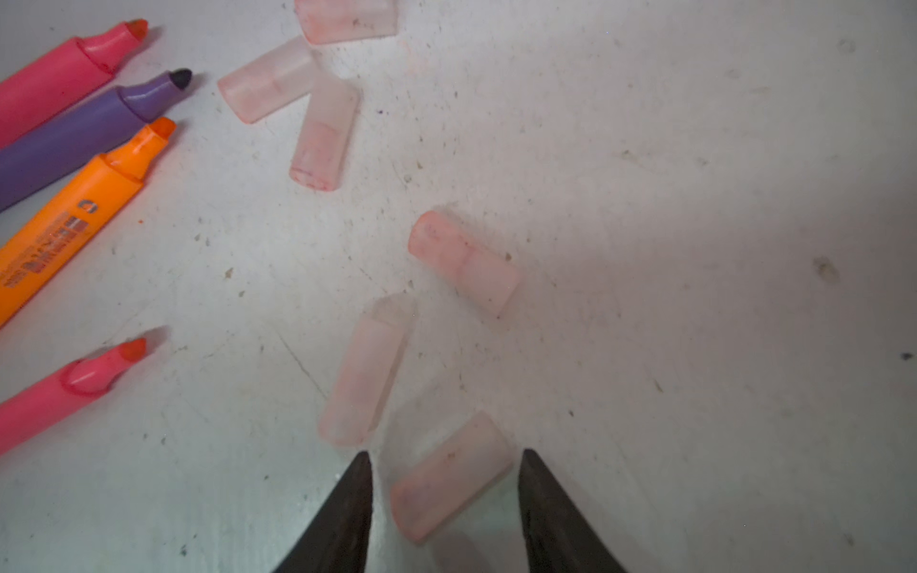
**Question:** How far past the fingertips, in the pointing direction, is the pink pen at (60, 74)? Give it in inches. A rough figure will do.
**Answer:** Estimated 4in.

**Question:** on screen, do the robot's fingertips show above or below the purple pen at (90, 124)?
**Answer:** The robot's fingertips appear below the purple pen at (90, 124) in the camera image.

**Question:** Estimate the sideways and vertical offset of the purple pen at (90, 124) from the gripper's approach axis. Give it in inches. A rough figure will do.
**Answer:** It's 5in to the left and 3in up.

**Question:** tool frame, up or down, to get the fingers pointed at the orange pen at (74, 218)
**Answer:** Shift up.

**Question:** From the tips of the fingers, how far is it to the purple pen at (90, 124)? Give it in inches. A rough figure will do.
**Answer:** Estimated at 7in.

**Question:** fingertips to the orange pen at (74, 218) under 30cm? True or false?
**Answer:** True.

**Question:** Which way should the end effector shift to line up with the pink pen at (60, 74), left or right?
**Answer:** I'm going with left.

